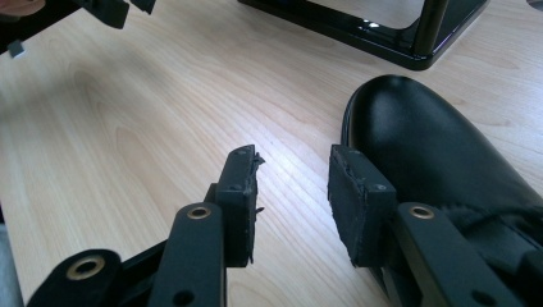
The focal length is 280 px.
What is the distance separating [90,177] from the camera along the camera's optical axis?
263mm

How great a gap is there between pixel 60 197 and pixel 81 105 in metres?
0.123

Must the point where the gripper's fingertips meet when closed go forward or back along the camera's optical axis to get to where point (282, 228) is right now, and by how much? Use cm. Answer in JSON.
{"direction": "forward", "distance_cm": 8.6}

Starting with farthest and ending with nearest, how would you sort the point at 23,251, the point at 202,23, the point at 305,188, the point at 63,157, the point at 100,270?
1. the point at 202,23
2. the point at 63,157
3. the point at 23,251
4. the point at 305,188
5. the point at 100,270

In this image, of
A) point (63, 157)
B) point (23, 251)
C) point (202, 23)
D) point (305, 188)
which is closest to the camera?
point (305, 188)

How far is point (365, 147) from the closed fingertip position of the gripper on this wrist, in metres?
0.078

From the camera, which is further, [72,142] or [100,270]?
[72,142]

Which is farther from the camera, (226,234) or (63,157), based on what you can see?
(63,157)

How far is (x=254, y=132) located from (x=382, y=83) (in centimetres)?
11.3

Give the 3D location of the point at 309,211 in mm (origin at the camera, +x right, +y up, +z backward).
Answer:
(28, -42, -201)

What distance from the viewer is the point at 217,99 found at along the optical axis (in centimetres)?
28.4

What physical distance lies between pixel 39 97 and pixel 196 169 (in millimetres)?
271

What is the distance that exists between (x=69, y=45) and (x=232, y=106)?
315 millimetres

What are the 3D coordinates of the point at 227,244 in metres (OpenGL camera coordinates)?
(-0.012, -0.026, -0.078)

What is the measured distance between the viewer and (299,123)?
0.246m

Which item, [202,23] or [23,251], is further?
[202,23]

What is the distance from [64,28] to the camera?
44.1cm

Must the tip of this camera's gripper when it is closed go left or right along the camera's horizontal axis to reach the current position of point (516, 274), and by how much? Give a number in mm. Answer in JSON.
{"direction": "right", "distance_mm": 43}

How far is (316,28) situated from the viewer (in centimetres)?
30.6

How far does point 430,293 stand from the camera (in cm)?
5.1

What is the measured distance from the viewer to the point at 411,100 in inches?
6.96

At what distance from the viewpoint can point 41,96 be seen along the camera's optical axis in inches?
13.90

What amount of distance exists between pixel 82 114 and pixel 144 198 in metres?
0.158

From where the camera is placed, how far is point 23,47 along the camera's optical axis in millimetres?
434

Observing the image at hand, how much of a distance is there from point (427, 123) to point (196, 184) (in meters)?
0.175

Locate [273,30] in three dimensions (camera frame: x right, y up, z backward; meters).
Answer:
(0.003, 0.145, -0.327)

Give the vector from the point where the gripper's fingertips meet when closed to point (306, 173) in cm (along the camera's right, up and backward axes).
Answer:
(1.9, -0.9, -10.6)
